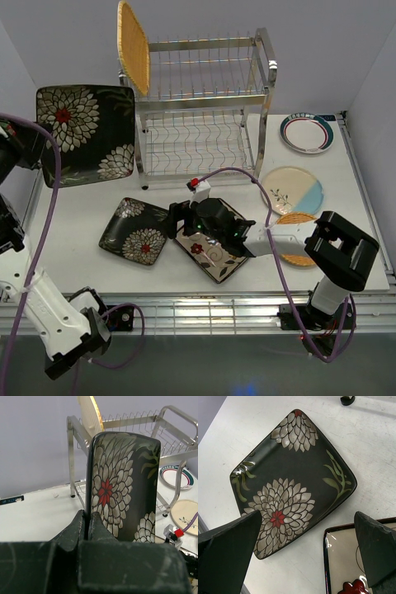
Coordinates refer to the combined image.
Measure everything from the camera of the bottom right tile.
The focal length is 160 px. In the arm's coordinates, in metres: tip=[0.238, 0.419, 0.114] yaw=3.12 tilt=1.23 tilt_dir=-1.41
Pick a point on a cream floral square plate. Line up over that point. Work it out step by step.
Cream floral square plate: pixel (342, 557)
Spot straight below the gripper: (335, 525)
Error right in the image ≈ 0.007 m
Error up in the image ≈ -0.039 m
Image right, in the arm's axes = (cos(yaw), sin(yaw)) = (cos(3.12), sin(3.12)) = (-1.000, 0.022)
Image up, in the arm's axes = (-sin(yaw), cos(yaw)) = (-0.022, -1.000)
Move = error right · image right + error up · image up = 0.007 · (-1.000, 0.022) + (-0.039) · (-0.022, -1.000) = (-0.006, 0.039) m
Goal = tip + move = (0.238, 0.419) + (-0.006, 0.039) = (0.232, 0.458) m
Length of the move = √((-0.006)² + 0.039²) = 0.039 m
Lined up already (within 0.02 m)? 0.039 ≥ 0.02, so no
